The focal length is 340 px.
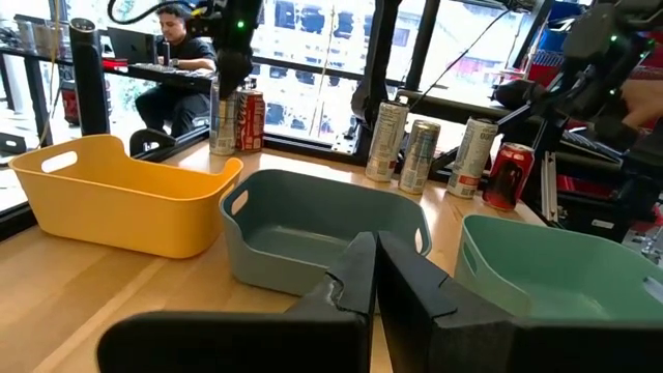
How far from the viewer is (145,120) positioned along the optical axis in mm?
2769

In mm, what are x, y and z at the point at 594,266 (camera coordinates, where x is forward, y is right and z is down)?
(411, 322, 95)

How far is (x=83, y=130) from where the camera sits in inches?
77.62

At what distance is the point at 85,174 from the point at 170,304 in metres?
0.242

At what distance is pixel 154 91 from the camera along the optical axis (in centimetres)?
264.7

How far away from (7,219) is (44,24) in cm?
242.9

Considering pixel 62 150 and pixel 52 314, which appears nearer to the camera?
pixel 52 314

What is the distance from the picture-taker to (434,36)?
1.027 metres

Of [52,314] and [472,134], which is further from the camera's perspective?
[472,134]

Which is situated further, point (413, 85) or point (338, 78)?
point (338, 78)

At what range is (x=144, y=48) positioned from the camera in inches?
94.10

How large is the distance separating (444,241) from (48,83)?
3358 mm

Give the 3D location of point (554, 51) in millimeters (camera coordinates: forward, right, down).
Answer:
(2023, 1343, -846)

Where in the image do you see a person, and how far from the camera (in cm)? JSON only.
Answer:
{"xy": [192, 50], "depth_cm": 282.0}

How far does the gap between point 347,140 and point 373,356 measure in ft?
2.206

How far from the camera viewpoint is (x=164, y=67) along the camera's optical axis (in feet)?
7.125

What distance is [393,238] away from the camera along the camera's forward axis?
0.098 m

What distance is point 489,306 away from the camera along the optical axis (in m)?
0.060
